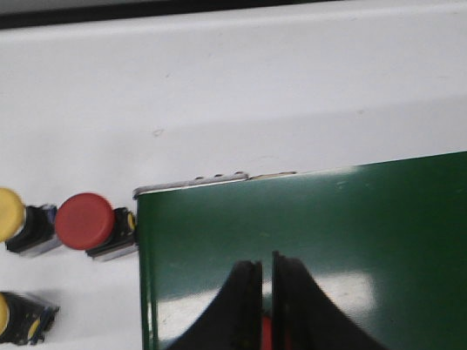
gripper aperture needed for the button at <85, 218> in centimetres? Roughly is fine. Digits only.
4
